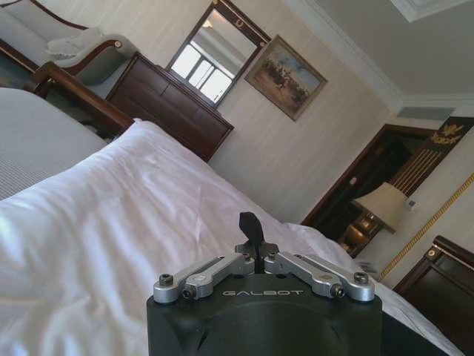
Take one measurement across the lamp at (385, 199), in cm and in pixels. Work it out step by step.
Actual size ~ 29.7 cm
Edge pixels: (374, 215), (395, 188)
Size in pixels = sqrt((395 - 374)**2 + (215 - 188)**2) = 34 px
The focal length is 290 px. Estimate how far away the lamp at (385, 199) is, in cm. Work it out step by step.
Distance = focal length * actual size / size in pixels = 290 * 29.7 / 34 = 253.3 cm
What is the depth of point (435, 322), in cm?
182.1
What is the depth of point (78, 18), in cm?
289.2
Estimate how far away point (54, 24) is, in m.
2.752
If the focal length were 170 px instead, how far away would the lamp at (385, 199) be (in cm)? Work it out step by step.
Distance = focal length * actual size / size in pixels = 170 * 29.7 / 34 = 148.5 cm
